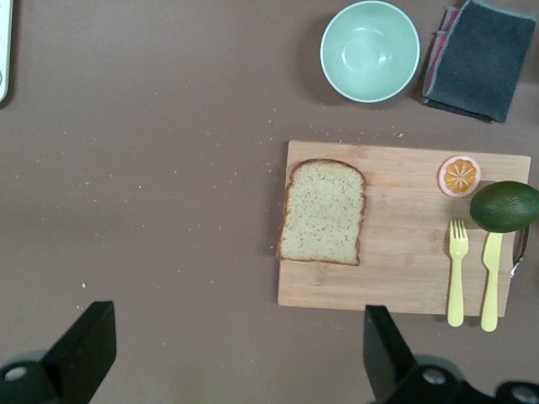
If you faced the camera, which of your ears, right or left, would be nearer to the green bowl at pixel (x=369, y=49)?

left

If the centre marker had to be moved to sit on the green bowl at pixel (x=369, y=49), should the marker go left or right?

right

